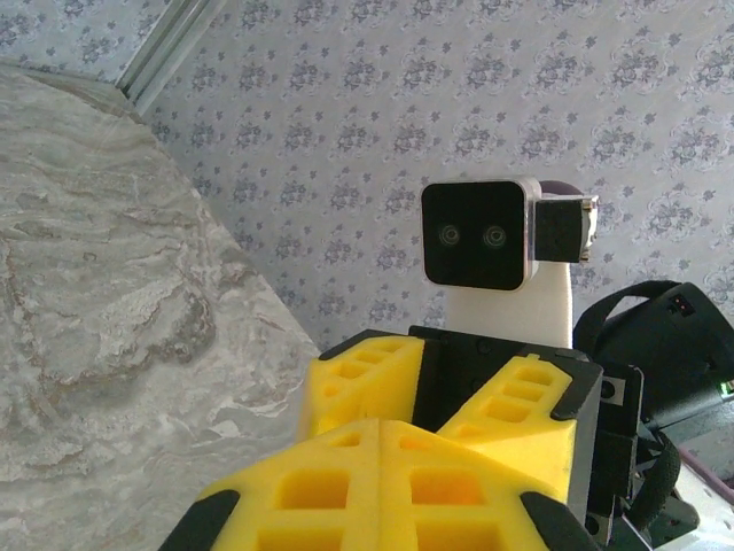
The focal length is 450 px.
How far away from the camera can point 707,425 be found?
21.9cm

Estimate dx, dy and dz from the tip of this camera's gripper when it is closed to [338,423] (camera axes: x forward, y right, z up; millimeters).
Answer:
(24, -10, -3)

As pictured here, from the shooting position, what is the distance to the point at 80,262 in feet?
1.52

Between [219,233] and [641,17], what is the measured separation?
2.008ft

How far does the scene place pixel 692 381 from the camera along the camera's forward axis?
0.20 metres

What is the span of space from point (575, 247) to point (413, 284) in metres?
0.53

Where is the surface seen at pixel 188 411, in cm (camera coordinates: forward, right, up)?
(46.0, -18.9, -13.9)

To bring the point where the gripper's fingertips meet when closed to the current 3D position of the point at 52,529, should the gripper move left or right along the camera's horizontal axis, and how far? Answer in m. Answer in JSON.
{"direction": "left", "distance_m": 0.233}

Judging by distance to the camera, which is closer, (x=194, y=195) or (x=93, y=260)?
(x=93, y=260)

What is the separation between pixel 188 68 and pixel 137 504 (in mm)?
634

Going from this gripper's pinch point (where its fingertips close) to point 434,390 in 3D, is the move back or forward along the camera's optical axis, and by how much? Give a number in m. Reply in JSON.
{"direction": "forward", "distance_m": 0.081}

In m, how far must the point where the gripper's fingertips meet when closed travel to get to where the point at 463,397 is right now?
0.09

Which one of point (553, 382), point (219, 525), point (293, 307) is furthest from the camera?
point (293, 307)

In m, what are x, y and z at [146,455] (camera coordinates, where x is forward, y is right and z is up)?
(0.402, -0.204, -0.161)

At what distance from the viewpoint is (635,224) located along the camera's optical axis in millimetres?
569

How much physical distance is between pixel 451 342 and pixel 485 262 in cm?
3.4

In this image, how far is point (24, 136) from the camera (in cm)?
50.3

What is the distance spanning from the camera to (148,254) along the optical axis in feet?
1.78

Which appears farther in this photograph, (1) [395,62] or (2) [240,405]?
(1) [395,62]

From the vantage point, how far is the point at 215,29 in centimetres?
68.5

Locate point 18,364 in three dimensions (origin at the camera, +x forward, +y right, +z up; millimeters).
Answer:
(366, -291, -73)

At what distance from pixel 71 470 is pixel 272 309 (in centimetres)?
34.0

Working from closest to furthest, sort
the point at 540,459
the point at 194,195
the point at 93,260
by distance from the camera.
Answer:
the point at 540,459 < the point at 93,260 < the point at 194,195

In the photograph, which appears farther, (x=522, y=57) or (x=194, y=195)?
(x=194, y=195)

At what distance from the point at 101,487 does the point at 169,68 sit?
0.63 metres

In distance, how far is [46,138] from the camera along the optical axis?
20.64 inches

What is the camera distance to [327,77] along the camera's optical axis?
25.55 inches
